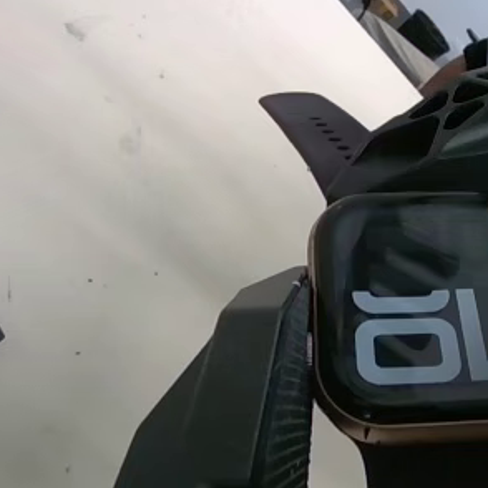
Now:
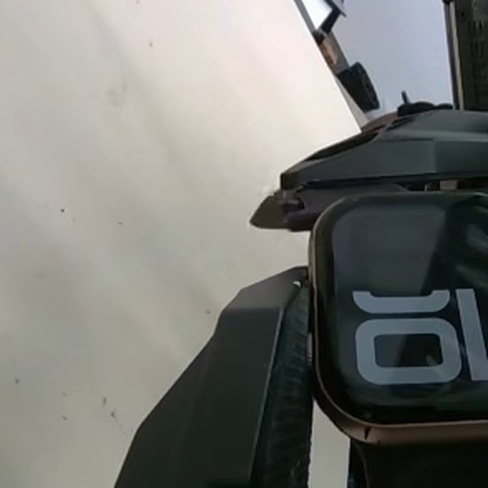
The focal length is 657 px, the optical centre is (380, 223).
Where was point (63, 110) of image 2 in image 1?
[76, 175]
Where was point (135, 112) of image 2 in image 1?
[155, 152]
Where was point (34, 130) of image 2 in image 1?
[45, 206]
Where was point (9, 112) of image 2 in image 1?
[15, 196]
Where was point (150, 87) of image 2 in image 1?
[168, 120]
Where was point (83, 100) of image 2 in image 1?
[96, 157]
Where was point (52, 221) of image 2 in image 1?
[80, 295]
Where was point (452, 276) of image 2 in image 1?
moved
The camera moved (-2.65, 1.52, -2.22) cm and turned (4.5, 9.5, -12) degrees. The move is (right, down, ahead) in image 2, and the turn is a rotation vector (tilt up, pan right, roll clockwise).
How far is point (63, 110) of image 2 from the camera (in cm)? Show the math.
Match in image 1: (76, 175)
Lens distortion: small
Without the rotation = (76, 175) rotated by (-4.5, -9.5, 12) degrees = (-52, 145)
Parallax in x = -52 − 63 = -115 px
Pixels from centre = -52 − 380 = -432 px
Depth = (focal length × move right − pixels from centre × move ahead) ÷ parallax = (657 × (-2.65) − (-432) × (-2.22)) ÷ (-115) = (-1741.05 − 959.04) ÷ (-115) = -2700.09 ÷ (-115) = 23.5 cm
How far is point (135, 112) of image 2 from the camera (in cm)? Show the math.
Match in image 1: (155, 152)
Lens distortion: small
Without the rotation = (155, 152) rotated by (-4.5, -9.5, 12) degrees = (44, 140)
Parallax in x = 44 − 135 = -91 px
Pixels from centre = 44 − 380 = -336 px
Depth = (focal length × move right − pixels from centre × move ahead) ÷ parallax = (657 × (-2.65) − (-336) × (-2.22)) ÷ (-91) = (-1741.05 − 745.92) ÷ (-91) = -2486.97 ÷ (-91) = 27.3 cm
